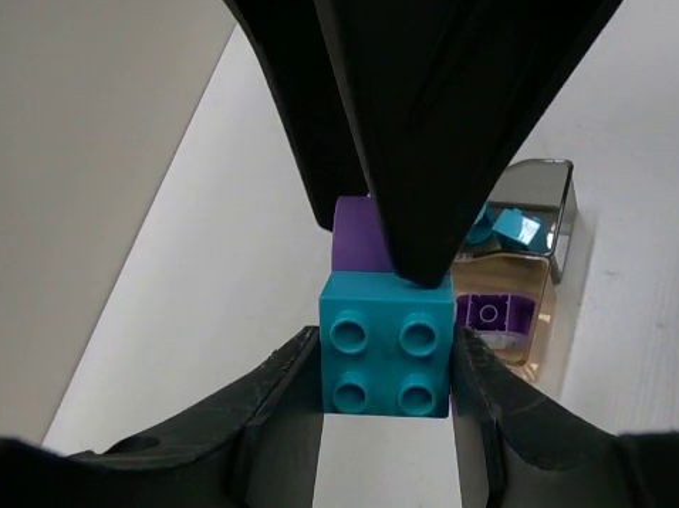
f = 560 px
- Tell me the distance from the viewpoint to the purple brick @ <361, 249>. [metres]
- The camera is 0.147 m from the purple brick @ <361, 249>.
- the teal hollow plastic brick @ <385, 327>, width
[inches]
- Looks like 1.2 in.
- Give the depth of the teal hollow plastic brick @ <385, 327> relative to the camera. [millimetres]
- I'd estimate 129 mm.
